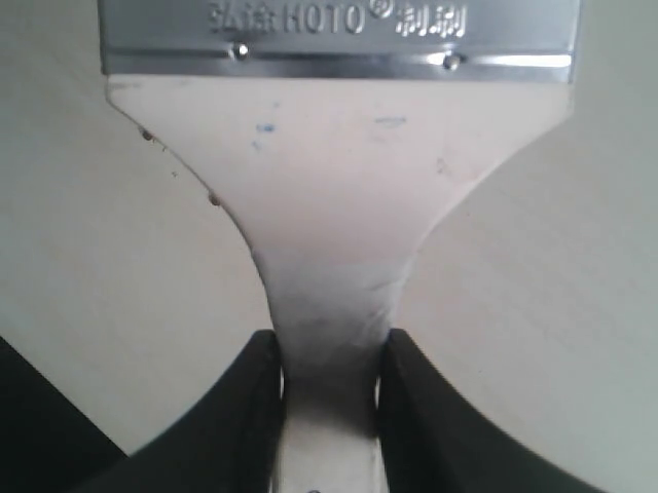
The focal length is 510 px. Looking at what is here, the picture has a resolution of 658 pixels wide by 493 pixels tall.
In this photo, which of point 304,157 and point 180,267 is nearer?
point 304,157

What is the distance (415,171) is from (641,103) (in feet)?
0.972

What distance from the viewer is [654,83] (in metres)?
0.329

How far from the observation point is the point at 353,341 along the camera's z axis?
113 millimetres

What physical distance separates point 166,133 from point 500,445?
3.29 inches

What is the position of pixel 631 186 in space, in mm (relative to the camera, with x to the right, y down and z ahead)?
(195, -26, 329)

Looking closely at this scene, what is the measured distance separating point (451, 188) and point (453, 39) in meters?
0.030

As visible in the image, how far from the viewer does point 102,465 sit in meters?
0.388

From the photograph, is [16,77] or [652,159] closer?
[652,159]

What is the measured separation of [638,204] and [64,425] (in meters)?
0.440

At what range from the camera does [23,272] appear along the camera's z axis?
402 millimetres

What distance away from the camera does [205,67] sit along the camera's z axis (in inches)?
4.03

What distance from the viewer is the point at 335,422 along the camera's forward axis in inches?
4.60

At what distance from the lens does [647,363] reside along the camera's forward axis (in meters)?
0.325

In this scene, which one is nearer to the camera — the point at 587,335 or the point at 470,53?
the point at 470,53

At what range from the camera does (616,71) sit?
1.093 feet

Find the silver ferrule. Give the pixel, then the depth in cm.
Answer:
(339, 35), 10.0 cm

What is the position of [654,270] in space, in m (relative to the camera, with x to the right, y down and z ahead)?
(0.208, 0.028, 0.326)
